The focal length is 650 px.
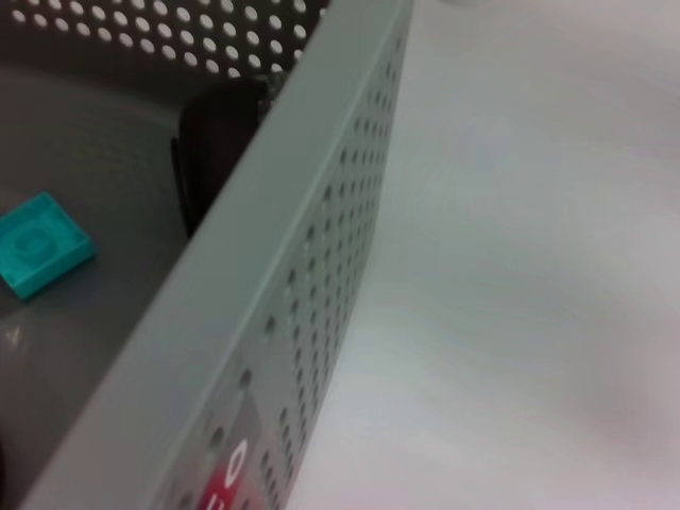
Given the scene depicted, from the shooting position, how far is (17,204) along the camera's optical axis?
0.861 ft

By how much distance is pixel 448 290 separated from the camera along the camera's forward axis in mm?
249

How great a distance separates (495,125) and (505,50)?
5.5cm

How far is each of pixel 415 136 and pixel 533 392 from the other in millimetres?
125

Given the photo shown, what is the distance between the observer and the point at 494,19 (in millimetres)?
341

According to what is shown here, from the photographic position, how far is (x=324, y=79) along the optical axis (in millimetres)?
87

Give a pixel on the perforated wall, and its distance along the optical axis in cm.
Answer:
(320, 267), 14.0 cm

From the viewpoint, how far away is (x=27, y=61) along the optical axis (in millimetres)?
289

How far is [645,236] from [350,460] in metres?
0.15

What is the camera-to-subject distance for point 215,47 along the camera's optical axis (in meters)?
0.25

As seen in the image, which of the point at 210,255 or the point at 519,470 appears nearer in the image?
the point at 210,255

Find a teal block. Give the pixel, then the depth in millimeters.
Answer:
(37, 244), 244 millimeters

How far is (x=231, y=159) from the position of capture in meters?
0.20

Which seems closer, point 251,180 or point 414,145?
point 251,180

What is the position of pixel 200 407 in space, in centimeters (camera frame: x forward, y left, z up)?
(6.3, 1.3, -1.4)

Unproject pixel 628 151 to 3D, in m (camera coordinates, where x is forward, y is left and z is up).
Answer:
(0.292, -0.132, 0.048)

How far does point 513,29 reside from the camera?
0.34 m

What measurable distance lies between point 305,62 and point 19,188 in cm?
21.7

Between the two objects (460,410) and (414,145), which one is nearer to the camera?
(460,410)
